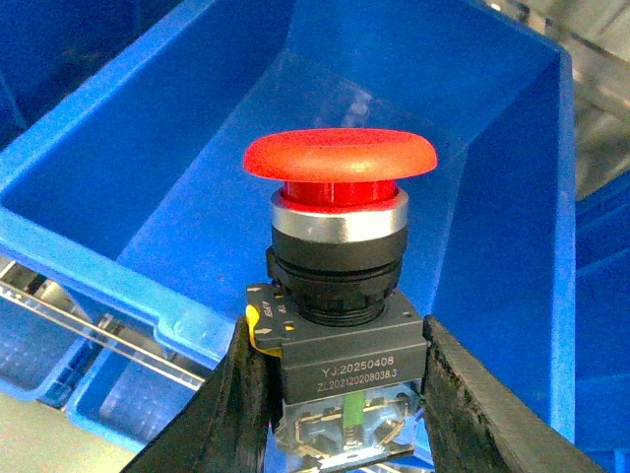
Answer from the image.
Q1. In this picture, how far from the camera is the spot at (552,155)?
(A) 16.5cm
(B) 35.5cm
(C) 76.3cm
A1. (B)

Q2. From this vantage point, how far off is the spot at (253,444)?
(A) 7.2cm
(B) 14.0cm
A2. (A)

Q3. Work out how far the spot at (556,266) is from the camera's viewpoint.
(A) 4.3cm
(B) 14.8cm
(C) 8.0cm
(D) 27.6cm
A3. (D)

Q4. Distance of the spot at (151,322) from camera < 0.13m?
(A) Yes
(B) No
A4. (B)

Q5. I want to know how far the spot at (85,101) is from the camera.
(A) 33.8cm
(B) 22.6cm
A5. (B)

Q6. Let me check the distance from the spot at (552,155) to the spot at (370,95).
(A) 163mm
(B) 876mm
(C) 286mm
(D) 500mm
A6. (C)

